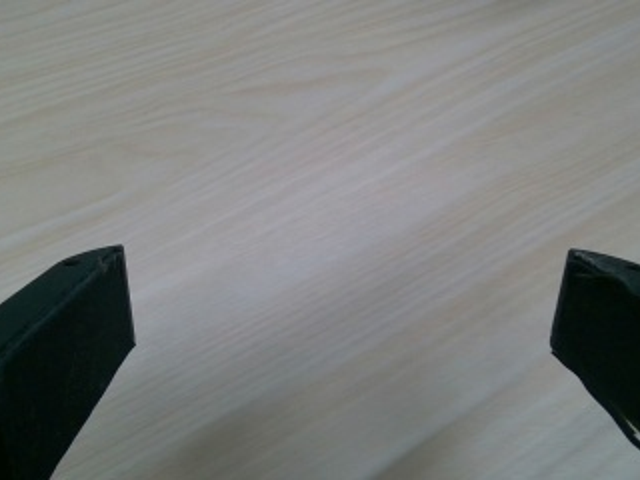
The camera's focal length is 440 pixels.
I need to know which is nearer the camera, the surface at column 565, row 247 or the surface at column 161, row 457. the surface at column 161, row 457
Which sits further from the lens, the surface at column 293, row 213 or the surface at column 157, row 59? the surface at column 157, row 59
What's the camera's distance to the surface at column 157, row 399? 12.6 cm
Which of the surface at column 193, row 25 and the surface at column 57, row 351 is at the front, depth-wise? the surface at column 57, row 351
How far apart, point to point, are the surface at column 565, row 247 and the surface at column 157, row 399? 14.5 cm
